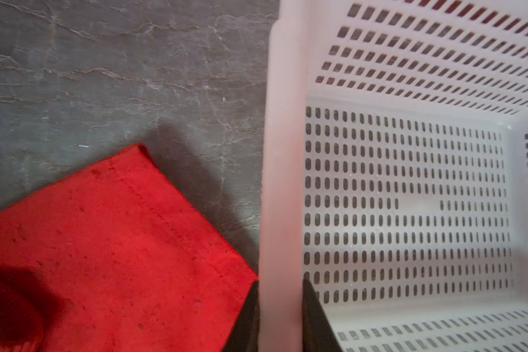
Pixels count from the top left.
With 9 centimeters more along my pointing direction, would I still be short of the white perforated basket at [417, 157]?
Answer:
yes
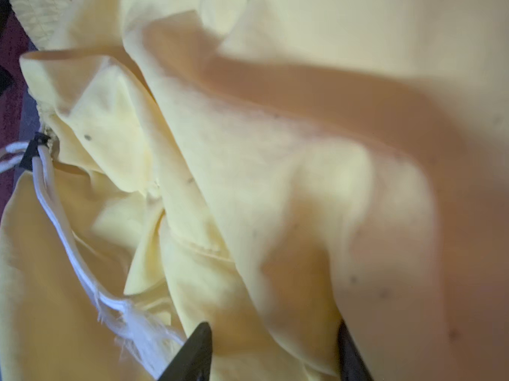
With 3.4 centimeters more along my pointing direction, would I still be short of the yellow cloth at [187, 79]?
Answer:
yes
